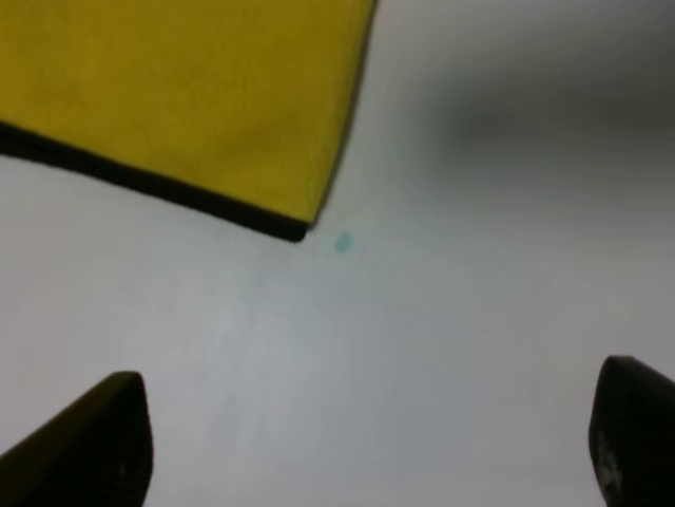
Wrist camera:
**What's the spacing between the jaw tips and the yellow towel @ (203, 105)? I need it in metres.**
0.164

